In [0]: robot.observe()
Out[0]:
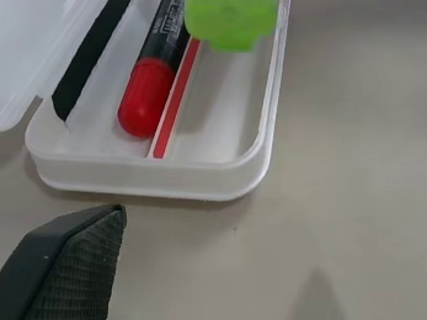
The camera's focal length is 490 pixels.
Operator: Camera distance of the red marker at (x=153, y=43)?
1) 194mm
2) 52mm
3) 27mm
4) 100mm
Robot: 1
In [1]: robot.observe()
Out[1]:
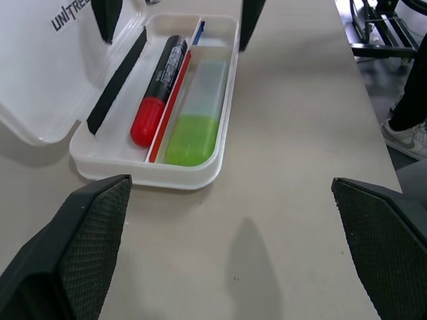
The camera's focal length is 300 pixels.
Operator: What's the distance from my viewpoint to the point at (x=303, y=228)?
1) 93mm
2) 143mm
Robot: 2
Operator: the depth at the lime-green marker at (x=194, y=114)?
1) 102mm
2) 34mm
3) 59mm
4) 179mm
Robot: 4
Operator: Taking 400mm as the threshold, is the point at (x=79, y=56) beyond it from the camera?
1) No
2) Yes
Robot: 1
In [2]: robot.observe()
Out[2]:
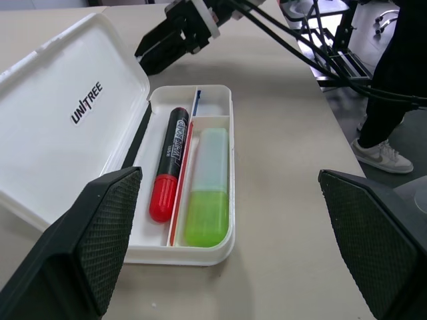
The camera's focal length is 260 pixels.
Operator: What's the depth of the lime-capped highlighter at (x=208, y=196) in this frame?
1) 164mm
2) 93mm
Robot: 1
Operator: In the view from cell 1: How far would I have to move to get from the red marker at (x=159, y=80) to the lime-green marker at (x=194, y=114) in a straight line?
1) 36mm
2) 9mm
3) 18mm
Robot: 1
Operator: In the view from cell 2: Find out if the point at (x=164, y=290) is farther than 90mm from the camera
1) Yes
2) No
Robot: 1
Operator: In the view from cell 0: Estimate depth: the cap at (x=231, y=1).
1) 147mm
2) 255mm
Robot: 1
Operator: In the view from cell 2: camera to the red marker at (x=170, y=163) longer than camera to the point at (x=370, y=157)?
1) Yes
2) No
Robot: 2
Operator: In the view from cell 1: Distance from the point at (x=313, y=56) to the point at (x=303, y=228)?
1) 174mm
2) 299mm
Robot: 1
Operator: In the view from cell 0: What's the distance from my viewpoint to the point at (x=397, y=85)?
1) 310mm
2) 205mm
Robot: 2
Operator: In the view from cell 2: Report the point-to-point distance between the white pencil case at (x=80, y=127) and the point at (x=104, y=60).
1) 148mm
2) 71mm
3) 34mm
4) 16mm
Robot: 2
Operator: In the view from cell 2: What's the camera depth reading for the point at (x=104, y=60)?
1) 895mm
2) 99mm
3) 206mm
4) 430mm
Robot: 3
